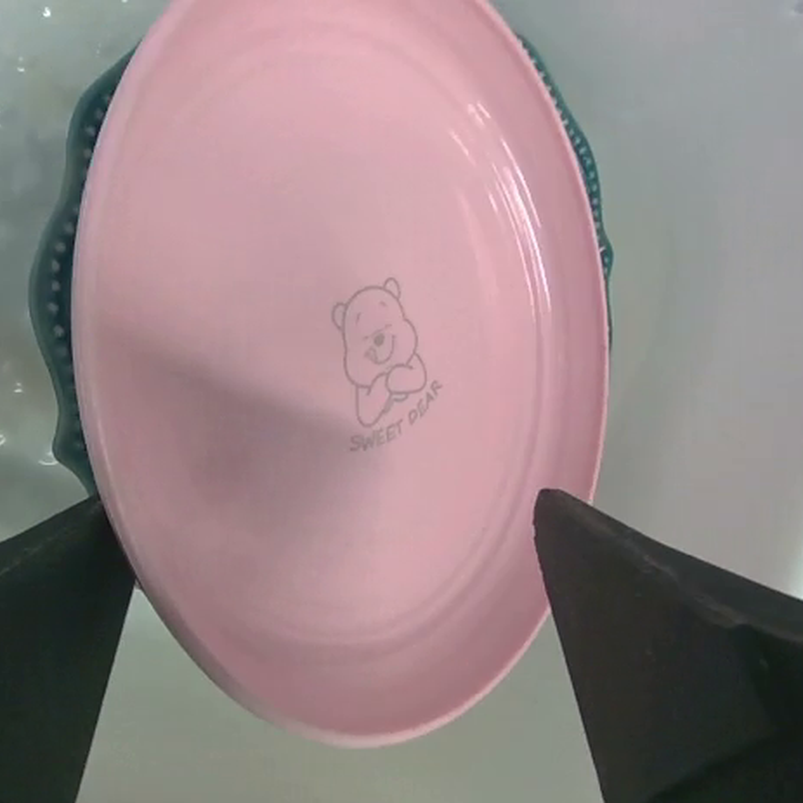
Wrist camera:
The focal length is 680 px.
Input: How far must I push the gripper forward so the fingertips line up with the pink plate at <340, 316>?
A) 120 mm
B) 35 mm
C) 223 mm
D) 65 mm
Output: B
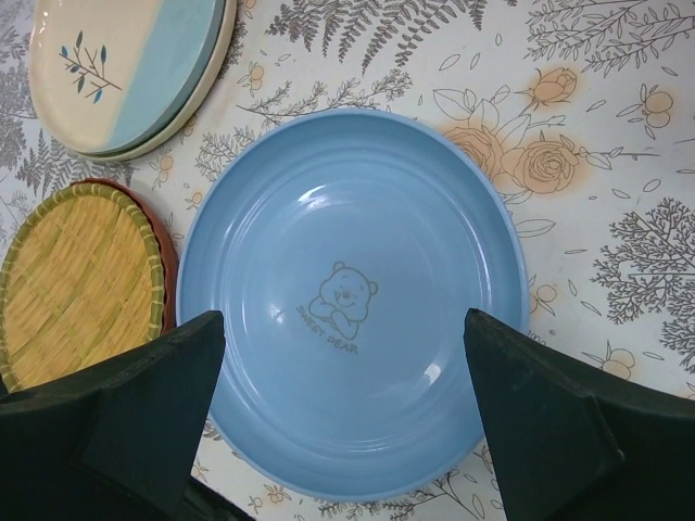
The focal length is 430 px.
Input: How far must I push the gripper forward so the fingertips line up with the yellow woven plate at <83, 271>?
A) 61 mm
B) 86 mm
C) 122 mm
Output: C
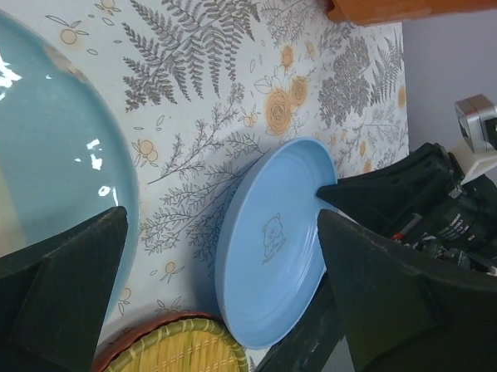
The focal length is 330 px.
Input: How far must I push the gripper forward so the fingertips line up with the light blue plate at <49, 164>?
A) 13 mm
B) 26 mm
C) 102 mm
D) 51 mm
Output: B
